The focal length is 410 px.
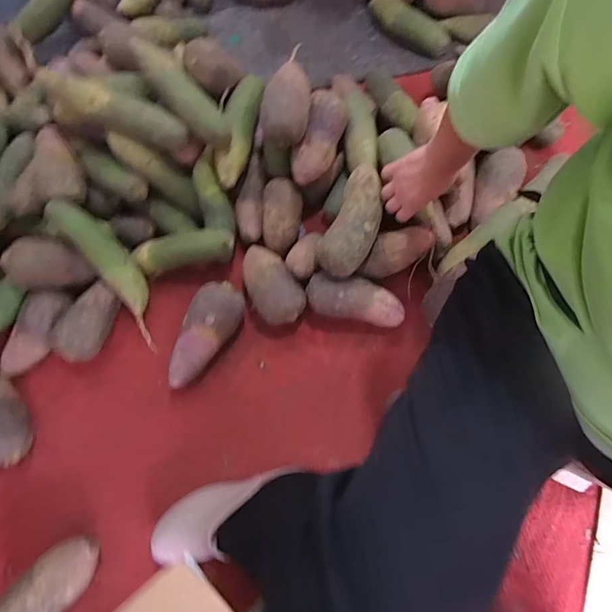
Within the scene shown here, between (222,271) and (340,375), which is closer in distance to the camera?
(340,375)

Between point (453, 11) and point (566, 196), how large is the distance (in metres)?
0.879

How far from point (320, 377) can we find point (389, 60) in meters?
0.713

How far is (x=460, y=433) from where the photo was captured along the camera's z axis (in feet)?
1.094

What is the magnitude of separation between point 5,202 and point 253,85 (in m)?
0.455

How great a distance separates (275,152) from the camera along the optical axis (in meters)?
0.721

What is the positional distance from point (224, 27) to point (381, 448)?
1.017 metres

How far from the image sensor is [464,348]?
360mm

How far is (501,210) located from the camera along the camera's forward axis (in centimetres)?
70.9

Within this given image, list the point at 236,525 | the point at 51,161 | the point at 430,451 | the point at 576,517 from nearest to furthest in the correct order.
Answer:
the point at 430,451
the point at 236,525
the point at 576,517
the point at 51,161

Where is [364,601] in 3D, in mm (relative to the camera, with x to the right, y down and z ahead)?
(39, 199, 261)

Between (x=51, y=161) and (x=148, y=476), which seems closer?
(x=148, y=476)

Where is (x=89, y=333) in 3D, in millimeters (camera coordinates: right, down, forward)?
(-353, 47, 691)

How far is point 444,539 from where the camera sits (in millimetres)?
281

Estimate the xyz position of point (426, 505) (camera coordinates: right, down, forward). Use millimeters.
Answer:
(95, 157, 306)

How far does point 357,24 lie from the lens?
981 mm

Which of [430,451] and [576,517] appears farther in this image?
[576,517]

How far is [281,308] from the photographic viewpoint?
656 mm

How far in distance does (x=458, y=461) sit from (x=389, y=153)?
548 mm

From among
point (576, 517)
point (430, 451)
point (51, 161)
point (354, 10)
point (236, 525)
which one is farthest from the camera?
point (354, 10)

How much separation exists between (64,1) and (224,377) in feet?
2.700

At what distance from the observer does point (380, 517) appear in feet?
1.015

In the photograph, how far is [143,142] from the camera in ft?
2.257
